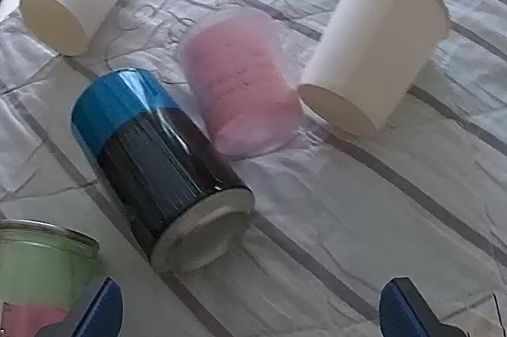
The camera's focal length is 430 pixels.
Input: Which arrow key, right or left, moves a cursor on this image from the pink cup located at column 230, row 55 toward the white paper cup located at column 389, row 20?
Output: Right
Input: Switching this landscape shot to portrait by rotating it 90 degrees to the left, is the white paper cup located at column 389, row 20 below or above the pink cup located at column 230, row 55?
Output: Above
